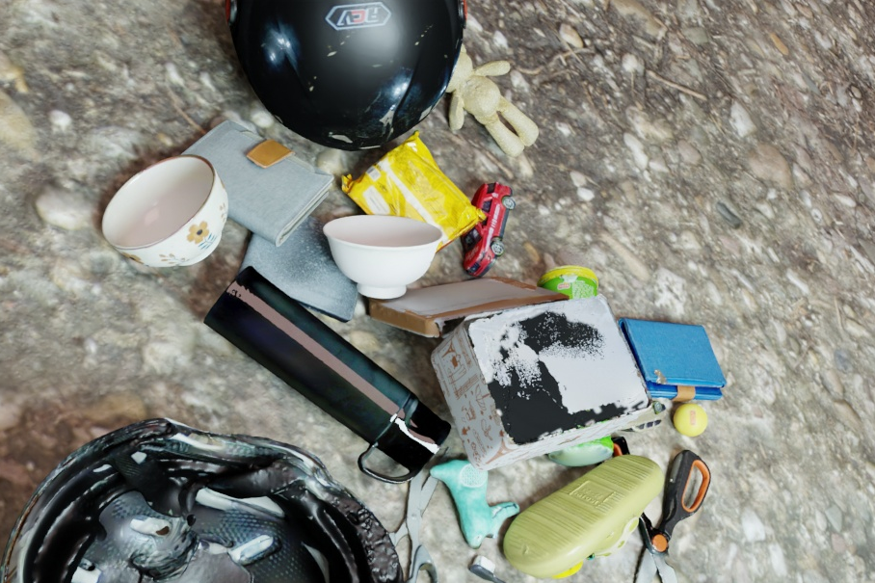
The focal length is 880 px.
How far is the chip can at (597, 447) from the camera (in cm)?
98.2
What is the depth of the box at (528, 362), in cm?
86.9
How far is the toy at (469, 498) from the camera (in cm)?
88.3
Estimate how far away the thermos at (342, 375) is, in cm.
82.5
